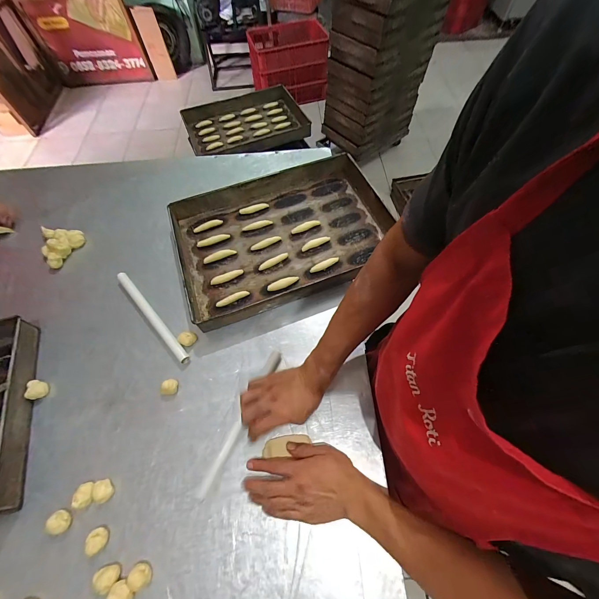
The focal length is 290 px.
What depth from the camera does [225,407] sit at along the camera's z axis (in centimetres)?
54.8

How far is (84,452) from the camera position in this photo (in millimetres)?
516

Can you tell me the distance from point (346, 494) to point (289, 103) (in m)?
1.477

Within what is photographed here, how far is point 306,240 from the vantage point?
2.376 feet

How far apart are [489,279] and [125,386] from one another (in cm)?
63.5

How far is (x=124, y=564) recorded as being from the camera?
0.441 metres

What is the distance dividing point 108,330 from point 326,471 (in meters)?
0.536

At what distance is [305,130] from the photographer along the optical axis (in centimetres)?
123.4

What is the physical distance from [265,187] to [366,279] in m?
0.483

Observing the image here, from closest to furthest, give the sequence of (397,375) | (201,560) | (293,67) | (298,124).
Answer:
(397,375) → (201,560) → (298,124) → (293,67)

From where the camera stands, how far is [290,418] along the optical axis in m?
0.479

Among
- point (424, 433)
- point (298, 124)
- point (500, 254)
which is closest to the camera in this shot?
point (500, 254)

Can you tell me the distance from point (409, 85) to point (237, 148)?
1356mm

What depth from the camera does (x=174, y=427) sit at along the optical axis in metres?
0.541

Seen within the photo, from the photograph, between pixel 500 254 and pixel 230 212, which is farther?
pixel 230 212

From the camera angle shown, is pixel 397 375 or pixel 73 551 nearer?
pixel 397 375

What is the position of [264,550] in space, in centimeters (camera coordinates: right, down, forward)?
(-5.4, 38.9, 44.6)

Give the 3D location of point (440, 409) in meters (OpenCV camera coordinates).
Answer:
(0.132, 0.103, 0.270)

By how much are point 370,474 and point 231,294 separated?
0.444 m

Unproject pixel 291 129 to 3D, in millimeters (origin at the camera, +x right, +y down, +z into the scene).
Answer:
(-35, -734, 1244)

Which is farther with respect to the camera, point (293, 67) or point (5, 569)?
point (293, 67)

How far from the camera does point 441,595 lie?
31.4 cm

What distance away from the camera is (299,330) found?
613 millimetres
